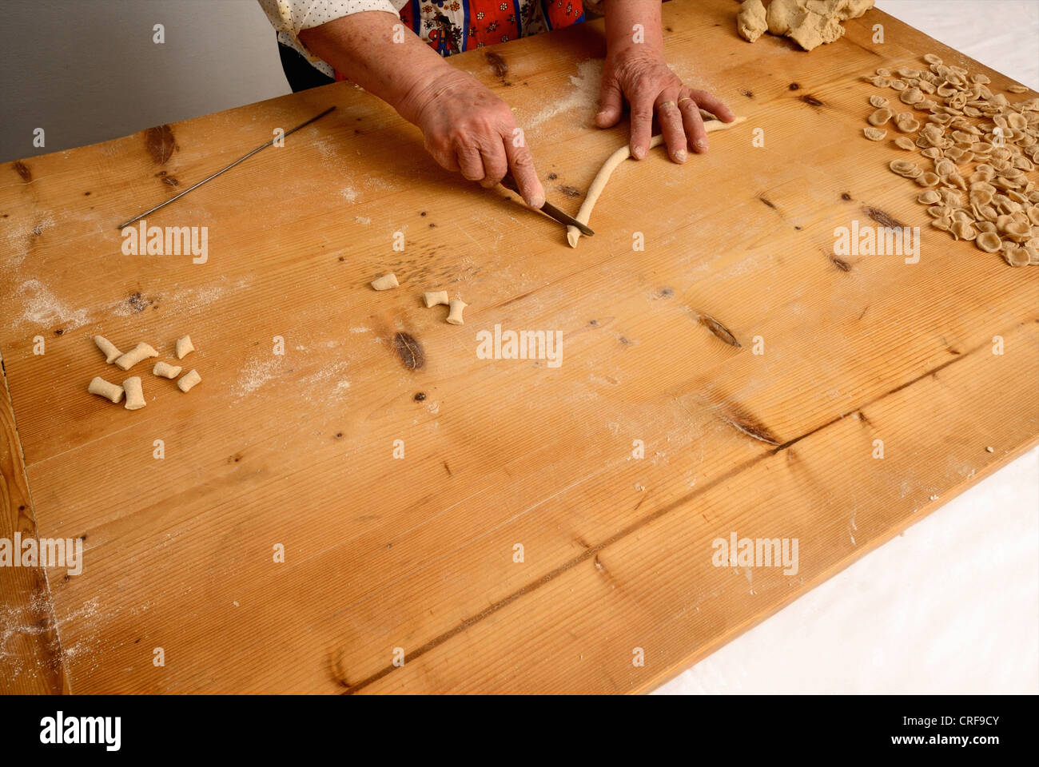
Q1. Farther one, the small knife or the point at (163, 631)?
A1. The small knife.

Q2. Guess how far the metal rod is from the lens. Give it in centimeters.
A2. Approx. 100.0cm.

Q3. Which of the point at (376, 286) or the point at (344, 524) is the shorter distance from the camera?
A3. The point at (344, 524).

Q4. How far away does the dough rope sit from the point where this was shot (centimeters)?
A4. Approx. 103.2cm.

Q5. Estimate depth: the point at (511, 255). Give it in centimeters.
A5. Approx. 95.9cm.

Q6. how far apart the small knife at (550, 208) and the metal rod at (220, 172)
Give it in centimeters.
A6. Approx. 33.4cm.

